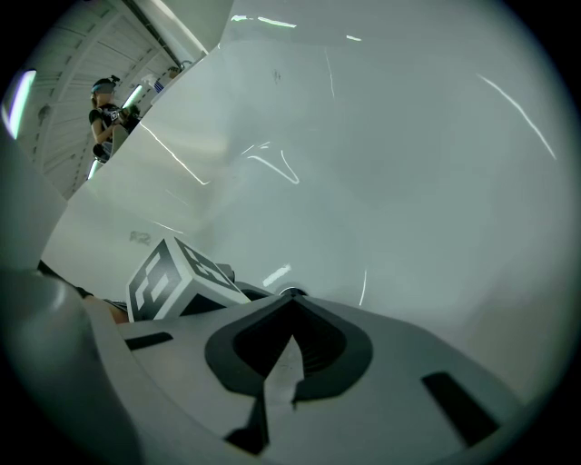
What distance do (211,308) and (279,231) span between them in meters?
0.227

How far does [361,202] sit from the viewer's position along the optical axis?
0.691ft

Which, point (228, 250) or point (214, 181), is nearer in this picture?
point (228, 250)

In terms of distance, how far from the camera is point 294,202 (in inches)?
11.29

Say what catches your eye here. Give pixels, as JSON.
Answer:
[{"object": "person", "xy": [107, 113]}]

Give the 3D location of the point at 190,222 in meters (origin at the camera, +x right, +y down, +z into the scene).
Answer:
(-0.429, -0.037, 0.502)

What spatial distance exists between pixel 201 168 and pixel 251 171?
0.351 metres

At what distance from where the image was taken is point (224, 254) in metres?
0.352

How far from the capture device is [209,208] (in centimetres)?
49.4

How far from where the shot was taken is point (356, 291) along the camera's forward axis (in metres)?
0.181

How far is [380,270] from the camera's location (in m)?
0.173

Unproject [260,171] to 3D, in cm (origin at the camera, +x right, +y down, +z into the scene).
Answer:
(-10.1, -18.8, 40.8)

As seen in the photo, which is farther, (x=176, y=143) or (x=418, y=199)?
(x=176, y=143)

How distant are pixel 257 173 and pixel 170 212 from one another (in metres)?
0.459

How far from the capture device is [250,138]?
483 mm

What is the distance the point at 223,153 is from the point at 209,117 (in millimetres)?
194

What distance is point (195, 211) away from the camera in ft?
1.698

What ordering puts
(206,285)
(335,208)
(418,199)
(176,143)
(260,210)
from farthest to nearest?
(176,143) → (260,210) → (335,208) → (418,199) → (206,285)
